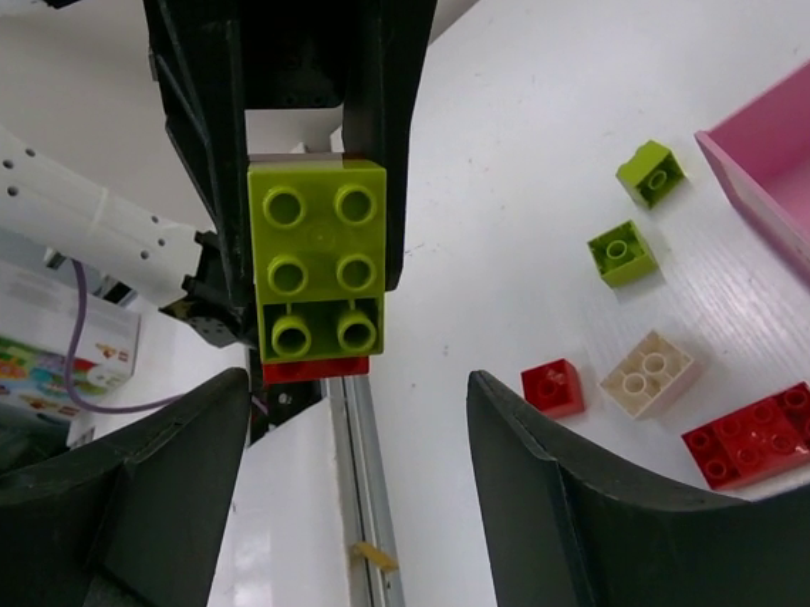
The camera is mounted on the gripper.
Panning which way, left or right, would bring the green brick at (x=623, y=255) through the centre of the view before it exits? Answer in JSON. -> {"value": "right"}
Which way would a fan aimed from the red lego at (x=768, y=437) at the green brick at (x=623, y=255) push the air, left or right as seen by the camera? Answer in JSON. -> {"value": "left"}
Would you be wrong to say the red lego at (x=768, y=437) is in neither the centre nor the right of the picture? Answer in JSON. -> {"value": "yes"}
